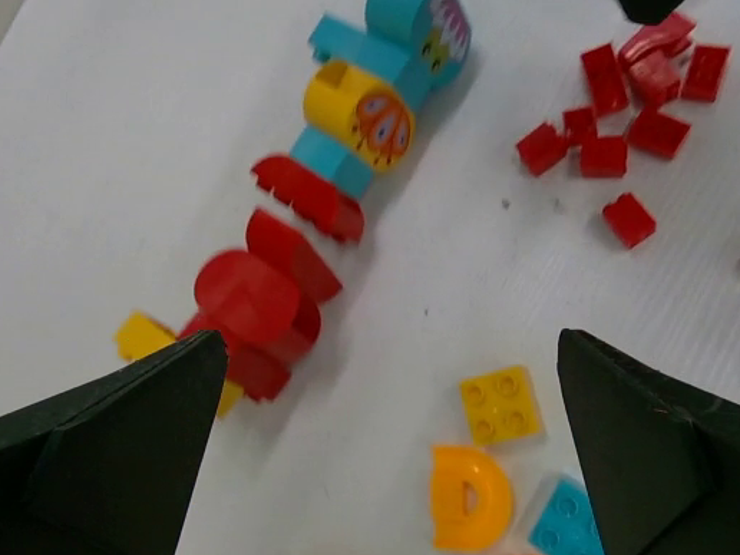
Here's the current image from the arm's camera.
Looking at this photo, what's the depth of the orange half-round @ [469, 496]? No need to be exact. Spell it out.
two hundred sixty-six millimetres
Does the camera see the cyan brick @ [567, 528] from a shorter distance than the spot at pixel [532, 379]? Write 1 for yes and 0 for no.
1
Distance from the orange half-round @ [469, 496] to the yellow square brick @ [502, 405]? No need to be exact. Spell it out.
fifty-one millimetres
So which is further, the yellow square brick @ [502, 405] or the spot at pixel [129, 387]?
the yellow square brick @ [502, 405]
